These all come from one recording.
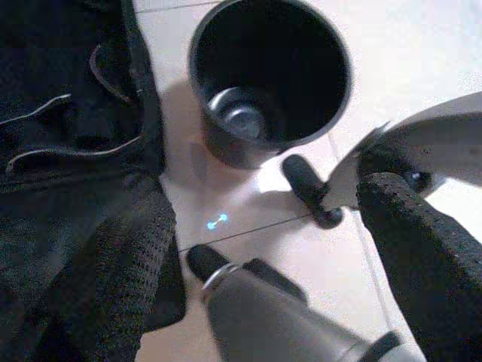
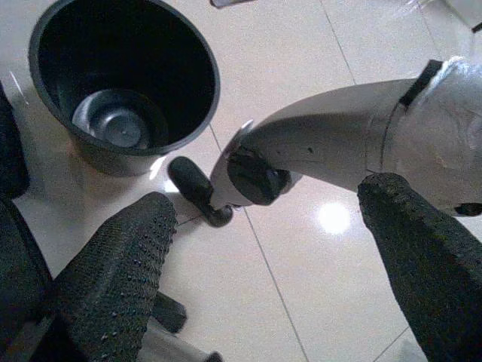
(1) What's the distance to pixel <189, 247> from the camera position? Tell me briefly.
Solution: I'd say 65.9 cm.
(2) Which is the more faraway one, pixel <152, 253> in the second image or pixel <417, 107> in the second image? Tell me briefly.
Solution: Pixel <417, 107> in the second image is further.
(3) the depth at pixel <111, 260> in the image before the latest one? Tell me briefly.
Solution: Looks like 6.7 cm.
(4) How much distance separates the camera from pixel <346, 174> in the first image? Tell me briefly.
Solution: Estimated at 43.2 cm.
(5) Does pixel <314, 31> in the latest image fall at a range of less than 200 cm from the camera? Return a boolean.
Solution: true
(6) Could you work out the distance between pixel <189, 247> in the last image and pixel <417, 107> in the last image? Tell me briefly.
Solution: roughly 55.6 cm
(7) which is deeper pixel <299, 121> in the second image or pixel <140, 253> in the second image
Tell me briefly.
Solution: It's pixel <299, 121> in the second image.
